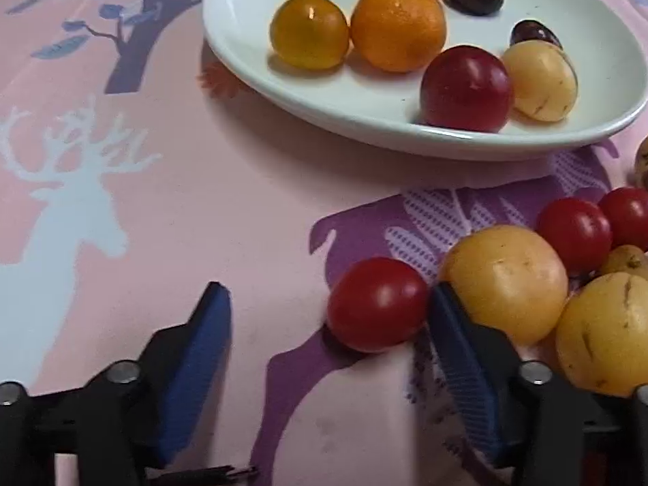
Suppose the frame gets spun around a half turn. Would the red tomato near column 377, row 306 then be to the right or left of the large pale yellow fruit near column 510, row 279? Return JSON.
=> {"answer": "right"}
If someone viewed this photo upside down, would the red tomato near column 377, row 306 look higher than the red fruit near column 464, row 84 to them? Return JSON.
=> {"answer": "yes"}
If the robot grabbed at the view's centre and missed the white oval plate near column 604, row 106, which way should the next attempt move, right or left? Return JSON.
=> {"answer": "right"}
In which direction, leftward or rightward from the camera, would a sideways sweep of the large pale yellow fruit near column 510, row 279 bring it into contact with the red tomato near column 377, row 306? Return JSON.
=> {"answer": "leftward"}
